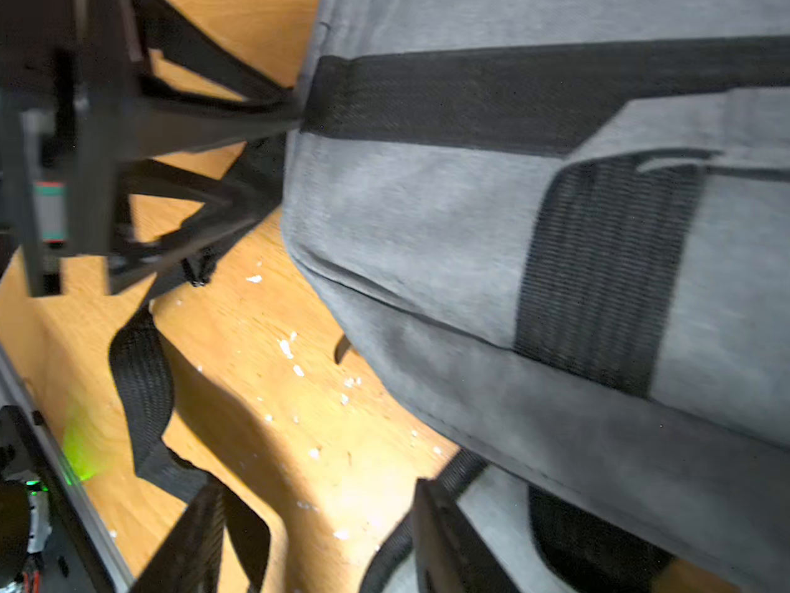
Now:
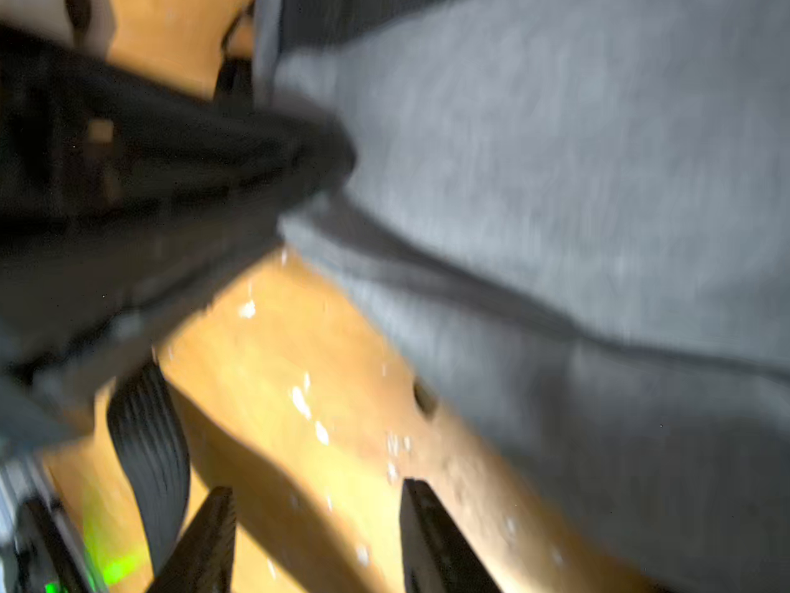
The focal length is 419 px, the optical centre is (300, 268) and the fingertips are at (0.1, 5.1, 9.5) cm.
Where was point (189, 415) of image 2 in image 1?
[175, 358]
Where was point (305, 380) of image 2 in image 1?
[292, 334]
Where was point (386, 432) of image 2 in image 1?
[345, 373]
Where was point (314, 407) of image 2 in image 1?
[295, 352]
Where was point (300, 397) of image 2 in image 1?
[286, 346]
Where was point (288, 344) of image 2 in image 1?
[282, 308]
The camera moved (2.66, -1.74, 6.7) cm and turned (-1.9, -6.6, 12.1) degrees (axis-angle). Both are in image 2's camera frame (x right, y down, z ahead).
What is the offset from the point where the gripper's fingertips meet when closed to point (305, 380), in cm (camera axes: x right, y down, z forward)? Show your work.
Same point in image 1: (292, 334)
Lens distortion: small
Without the rotation = (292, 334) rotated by (1.9, 6.6, -12.1) degrees = (353, 315)
Parallax in y = 315 − 380 = -65 px
Pixels from centre = 315 − 268 = 47 px
Depth = (focal length × move down − pixels from centre × move ahead) ÷ parallax = (419 × (-1.74) − 47 × 6.7) ÷ (-65) = (-729.06 − 314.9) ÷ (-65) = -1043.96 ÷ (-65) = 16.1 cm
Right of the camera ≈ 0.2 cm
Down from the camera ≈ 4.0 cm
From the fingertips = (right, down, depth) − fingertips = (0.2, 4.0, 16.1) − (0.1, 5.1, 9.5) = (0.1, -1.1, 6.6) cm
If I closed now, would that point be between the fingertips? no
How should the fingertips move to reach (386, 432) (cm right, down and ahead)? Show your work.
Same point in image 1: (345, 373)
Lens distortion: small
Without the rotation = (345, 373) rotated by (1.9, 6.6, -12.1) degrees = (414, 344)
Parallax in y = 344 − 432 = -88 px
Pixels from centre = 344 − 268 = 76 px
Depth = (focal length × move down − pixels from centre × move ahead) ÷ parallax = (419 × (-1.74) − 76 × 6.7) ÷ (-88) = (-729.06 − 509.2) ÷ (-88) = -1238.26 ÷ (-88) = 14.1 cm
Right of the camera ≈ 2.9 cm
Down from the camera ≈ 5.1 cm
From the fingertips = (right, down, depth) − fingertips = (2.9, 5.1, 14.1) − (0.1, 5.1, 9.5) = (2.8, 0.0, 4.6) cm
If I closed now, would that point be between the fingertips? no
